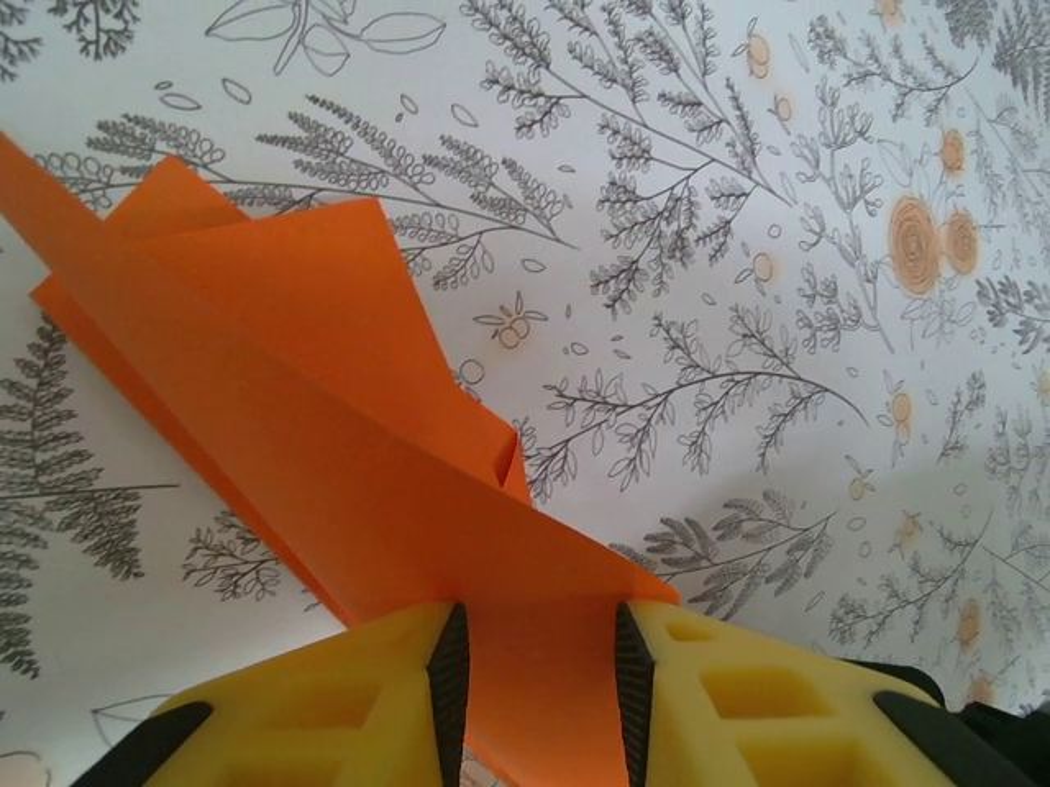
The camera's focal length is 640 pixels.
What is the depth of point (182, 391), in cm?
9.0
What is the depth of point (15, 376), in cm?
10.0
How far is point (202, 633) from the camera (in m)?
0.114
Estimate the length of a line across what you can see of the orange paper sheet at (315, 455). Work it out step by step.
Actual size ≈ 5.1 cm
Endpoints: (247, 521), (435, 343)
Size in pixels = sqrt((435 - 247)^2 + (521 - 343)^2) = 259 px
